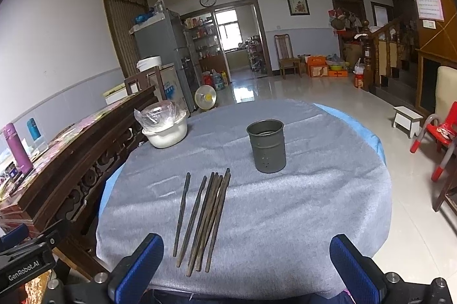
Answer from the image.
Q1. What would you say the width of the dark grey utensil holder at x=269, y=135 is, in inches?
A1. It's about 2.7 in across.

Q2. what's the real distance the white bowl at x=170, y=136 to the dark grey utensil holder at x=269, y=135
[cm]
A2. About 40.8 cm, straight-line.

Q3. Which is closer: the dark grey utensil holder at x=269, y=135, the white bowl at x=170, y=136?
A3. The dark grey utensil holder, it seems.

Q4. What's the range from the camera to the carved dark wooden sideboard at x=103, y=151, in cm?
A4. Depth: 58.9 cm.

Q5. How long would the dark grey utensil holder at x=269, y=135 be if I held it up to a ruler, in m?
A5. It comes to about 0.119 m.

